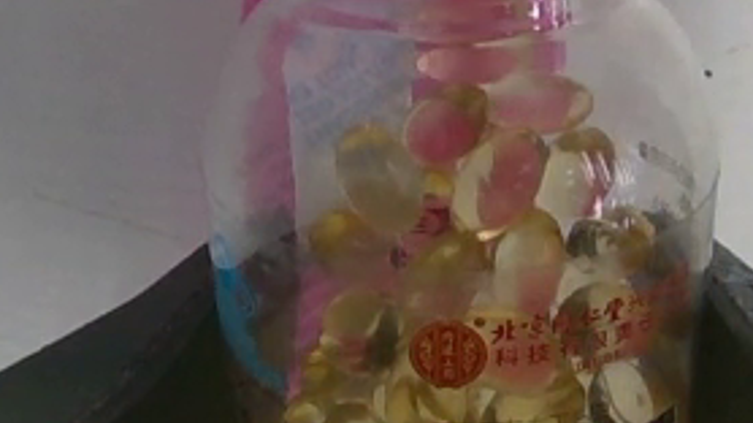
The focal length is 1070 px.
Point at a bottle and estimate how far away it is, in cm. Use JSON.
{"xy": [459, 155], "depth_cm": 8.9}
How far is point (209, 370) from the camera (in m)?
0.105
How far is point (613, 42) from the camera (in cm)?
9.2
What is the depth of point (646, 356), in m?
0.096
